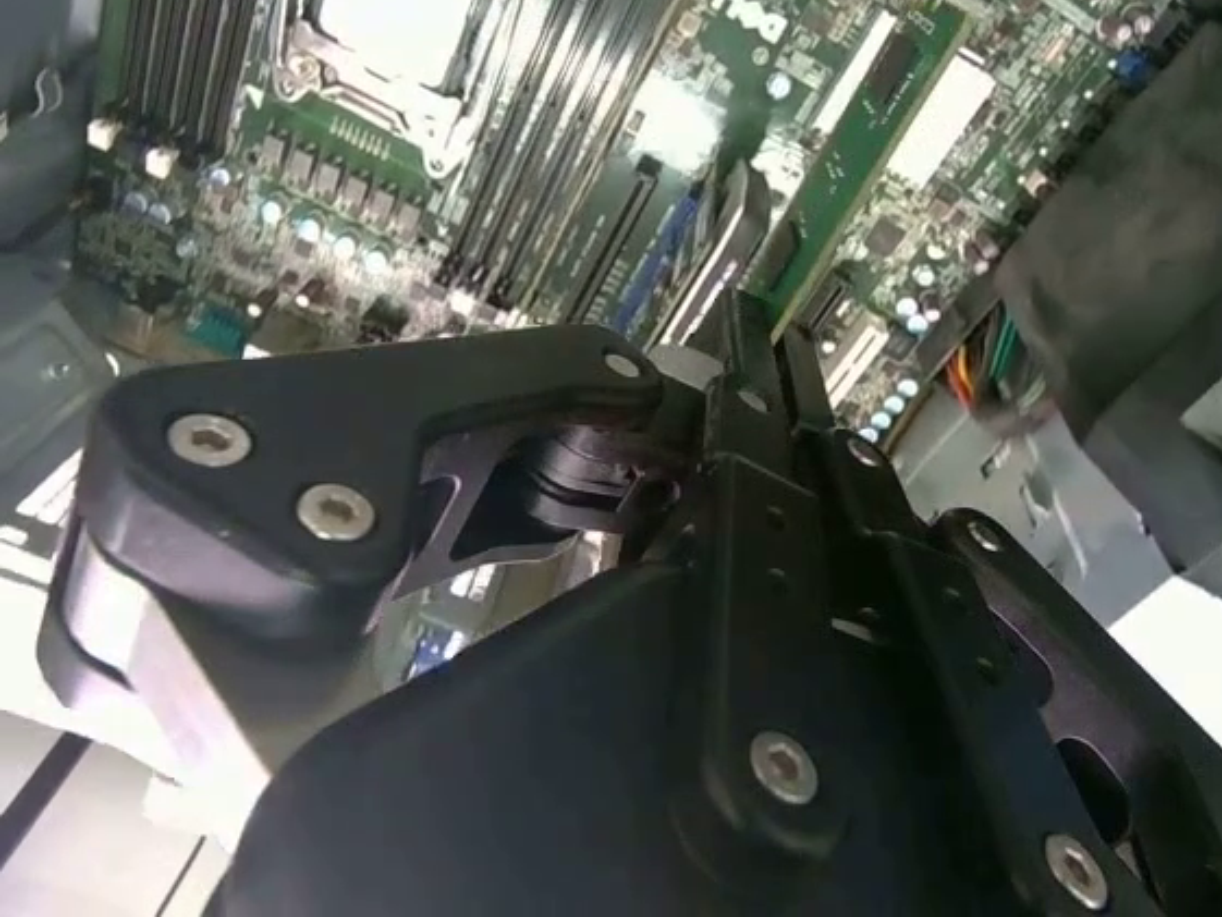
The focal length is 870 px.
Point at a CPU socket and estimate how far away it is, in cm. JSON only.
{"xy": [414, 1], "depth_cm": 27.3}
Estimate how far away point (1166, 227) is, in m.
0.220
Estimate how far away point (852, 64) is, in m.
0.277
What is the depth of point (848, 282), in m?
0.320
